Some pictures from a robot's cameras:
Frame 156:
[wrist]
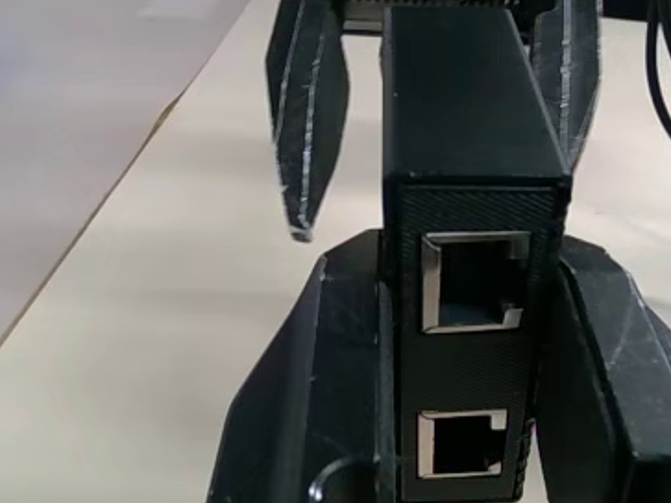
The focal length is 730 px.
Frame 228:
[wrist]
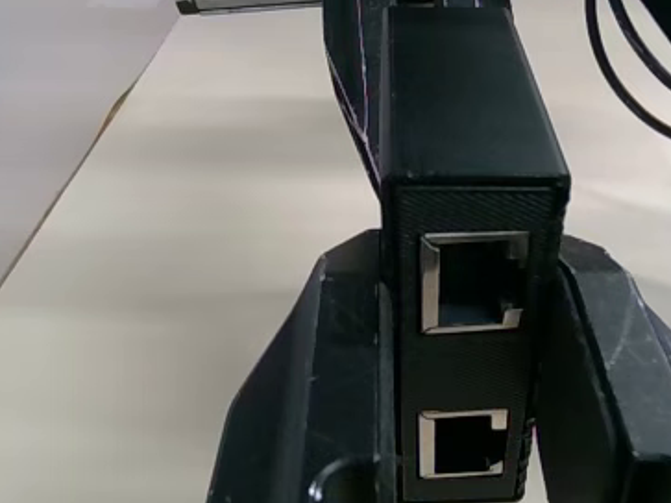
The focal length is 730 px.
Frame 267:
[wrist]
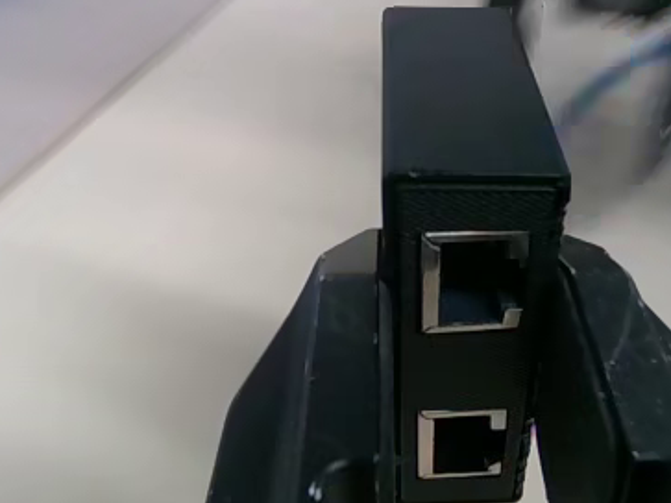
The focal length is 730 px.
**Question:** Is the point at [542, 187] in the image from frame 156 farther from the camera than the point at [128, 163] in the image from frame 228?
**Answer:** no

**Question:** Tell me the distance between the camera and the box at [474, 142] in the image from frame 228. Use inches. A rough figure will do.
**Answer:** 3 in

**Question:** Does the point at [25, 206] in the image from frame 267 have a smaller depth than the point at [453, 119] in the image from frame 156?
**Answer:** no

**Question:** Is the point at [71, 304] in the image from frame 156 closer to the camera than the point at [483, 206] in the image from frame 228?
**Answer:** no

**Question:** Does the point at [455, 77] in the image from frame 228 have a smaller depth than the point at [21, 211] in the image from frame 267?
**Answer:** yes

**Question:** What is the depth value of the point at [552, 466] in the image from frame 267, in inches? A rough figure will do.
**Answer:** 3 in

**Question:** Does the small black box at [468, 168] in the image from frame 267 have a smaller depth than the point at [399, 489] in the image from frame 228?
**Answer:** yes

